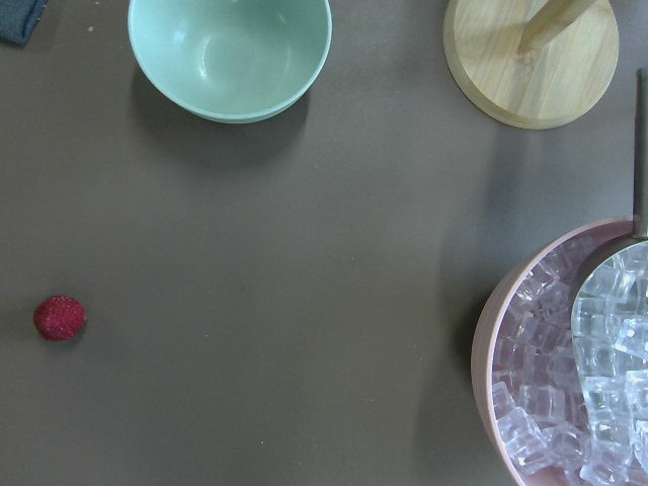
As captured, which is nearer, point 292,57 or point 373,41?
point 292,57

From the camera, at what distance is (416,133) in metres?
0.379

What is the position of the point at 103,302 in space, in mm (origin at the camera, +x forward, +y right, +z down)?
(345, -163, 45)

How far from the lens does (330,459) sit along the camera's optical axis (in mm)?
351

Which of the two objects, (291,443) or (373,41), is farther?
(373,41)

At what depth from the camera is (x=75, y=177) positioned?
35.0cm

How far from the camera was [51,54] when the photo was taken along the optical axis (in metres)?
0.356

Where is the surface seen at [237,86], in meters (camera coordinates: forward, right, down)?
(0.362, -0.068, -0.120)

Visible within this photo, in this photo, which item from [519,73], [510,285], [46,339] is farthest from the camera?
[519,73]

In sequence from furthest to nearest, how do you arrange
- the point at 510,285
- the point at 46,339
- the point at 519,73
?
the point at 519,73 > the point at 46,339 > the point at 510,285

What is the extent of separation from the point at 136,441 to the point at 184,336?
8.2 centimetres

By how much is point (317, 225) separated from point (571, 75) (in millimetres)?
243

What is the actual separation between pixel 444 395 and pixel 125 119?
325mm

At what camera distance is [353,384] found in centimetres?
35.8

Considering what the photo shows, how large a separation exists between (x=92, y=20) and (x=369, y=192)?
0.253m

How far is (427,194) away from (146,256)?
22.3cm

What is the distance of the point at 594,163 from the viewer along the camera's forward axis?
0.392 meters

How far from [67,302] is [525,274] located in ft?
0.989

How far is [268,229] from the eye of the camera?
36.1 centimetres

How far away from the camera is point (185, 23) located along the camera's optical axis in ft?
1.146

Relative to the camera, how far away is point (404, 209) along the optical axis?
37.3cm

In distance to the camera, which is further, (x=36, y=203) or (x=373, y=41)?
(x=373, y=41)

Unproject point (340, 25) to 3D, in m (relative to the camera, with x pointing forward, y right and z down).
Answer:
(0.381, 0.013, -0.176)
